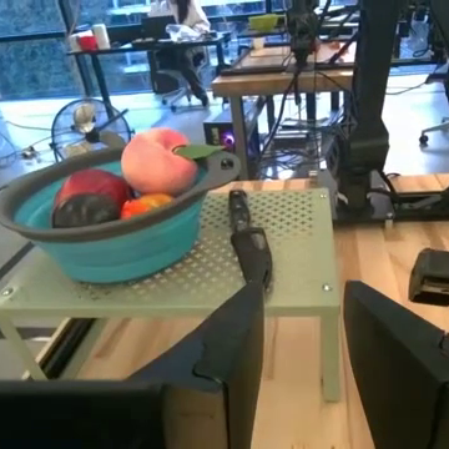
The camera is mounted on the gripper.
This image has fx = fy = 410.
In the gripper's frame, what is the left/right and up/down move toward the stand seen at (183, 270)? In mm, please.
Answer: It's 95 millimeters to the left and 111 millimeters down.
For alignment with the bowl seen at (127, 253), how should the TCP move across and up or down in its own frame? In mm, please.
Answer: The in-plane displacement from the gripper axis to the bowl seen at (127, 253) amounts to 132 millimeters to the left and 79 millimeters down.
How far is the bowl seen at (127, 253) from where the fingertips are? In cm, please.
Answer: 26.2 centimeters in a straight line.
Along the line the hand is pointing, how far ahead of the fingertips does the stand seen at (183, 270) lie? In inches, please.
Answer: 9.8 inches along the approach axis.
